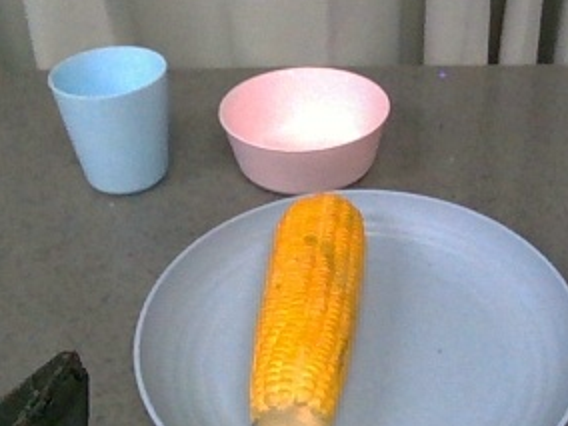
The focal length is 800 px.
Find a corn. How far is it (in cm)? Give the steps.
Position in the image: (305, 323)
Opposite edges: (260, 310), (355, 327)
Apparent size = sqrt((355 - 260)^2 + (327 - 310)^2) = 97 px
Real size: about 4.7 cm
Distance = focal length * real size / apparent size = 800 * 4.7 / 97 = 38.8 cm
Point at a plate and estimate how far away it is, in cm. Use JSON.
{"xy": [471, 347], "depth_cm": 41.8}
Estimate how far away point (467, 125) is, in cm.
62.8
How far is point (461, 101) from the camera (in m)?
0.664
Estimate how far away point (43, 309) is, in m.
0.455
